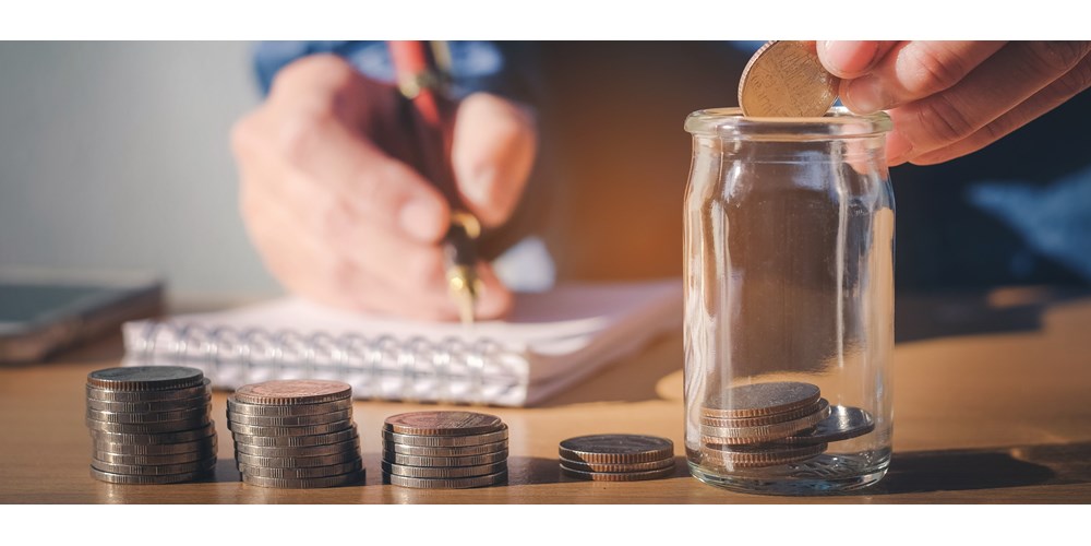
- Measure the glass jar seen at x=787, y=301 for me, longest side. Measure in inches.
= 3.0
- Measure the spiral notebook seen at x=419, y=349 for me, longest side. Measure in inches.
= 5.7
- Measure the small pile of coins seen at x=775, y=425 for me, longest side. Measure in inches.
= 1.4
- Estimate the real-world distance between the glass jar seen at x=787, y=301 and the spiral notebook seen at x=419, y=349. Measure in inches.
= 4.6
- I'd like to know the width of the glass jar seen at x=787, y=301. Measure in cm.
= 4.3
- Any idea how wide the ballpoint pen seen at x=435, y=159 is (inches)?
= 0.4
